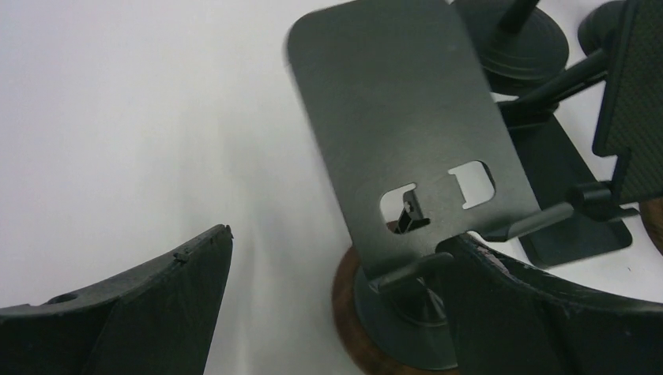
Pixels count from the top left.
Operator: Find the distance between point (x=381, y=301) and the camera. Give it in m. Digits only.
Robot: 0.173
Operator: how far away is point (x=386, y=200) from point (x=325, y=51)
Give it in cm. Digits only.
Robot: 11.8
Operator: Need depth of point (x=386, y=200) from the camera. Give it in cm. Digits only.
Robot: 21.4
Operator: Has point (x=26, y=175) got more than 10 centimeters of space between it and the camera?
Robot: Yes
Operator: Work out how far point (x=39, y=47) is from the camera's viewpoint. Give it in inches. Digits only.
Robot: 9.8
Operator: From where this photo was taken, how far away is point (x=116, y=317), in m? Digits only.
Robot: 0.071
